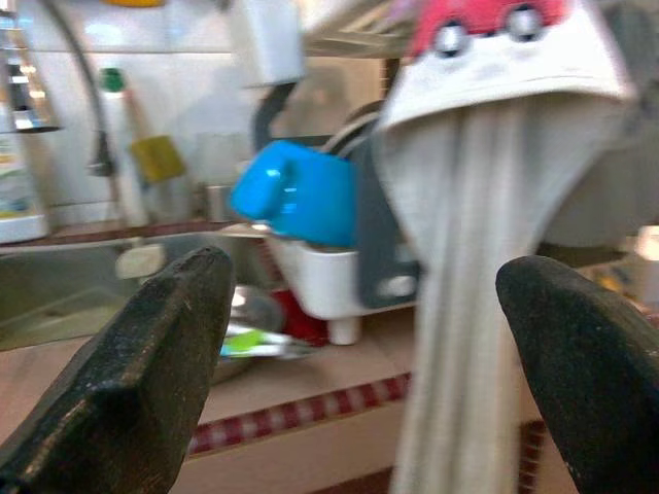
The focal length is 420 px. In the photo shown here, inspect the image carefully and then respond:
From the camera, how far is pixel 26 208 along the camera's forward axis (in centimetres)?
62.5

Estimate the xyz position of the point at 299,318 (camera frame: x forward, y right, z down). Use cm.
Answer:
(36.1, -2.6, 6.7)

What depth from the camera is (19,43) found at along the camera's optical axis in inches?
18.90

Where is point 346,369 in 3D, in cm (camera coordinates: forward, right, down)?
(32.3, 1.4, 10.0)

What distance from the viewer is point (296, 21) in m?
0.43

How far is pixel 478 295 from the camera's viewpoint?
10.41 inches

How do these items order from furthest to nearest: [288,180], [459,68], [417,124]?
1. [288,180]
2. [417,124]
3. [459,68]

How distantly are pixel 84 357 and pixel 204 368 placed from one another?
0.99 inches

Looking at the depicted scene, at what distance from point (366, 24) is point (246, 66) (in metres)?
0.19

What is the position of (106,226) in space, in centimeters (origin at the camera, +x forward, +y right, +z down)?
(69.3, -37.3, -2.5)

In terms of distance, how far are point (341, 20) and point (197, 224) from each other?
0.45 metres

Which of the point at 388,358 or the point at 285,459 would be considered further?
the point at 388,358

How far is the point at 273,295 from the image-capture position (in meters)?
0.40

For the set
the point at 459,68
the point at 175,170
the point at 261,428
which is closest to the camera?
the point at 459,68

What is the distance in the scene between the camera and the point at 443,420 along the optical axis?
28.9 cm

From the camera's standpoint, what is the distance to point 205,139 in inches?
28.33

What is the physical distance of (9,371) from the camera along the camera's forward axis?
33.6 cm

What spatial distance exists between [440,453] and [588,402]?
0.860 ft

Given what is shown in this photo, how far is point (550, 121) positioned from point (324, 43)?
1.014ft

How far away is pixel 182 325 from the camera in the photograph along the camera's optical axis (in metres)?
0.07

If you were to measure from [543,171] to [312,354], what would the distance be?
21.6 centimetres

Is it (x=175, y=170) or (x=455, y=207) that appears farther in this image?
(x=175, y=170)

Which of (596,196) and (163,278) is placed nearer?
(163,278)
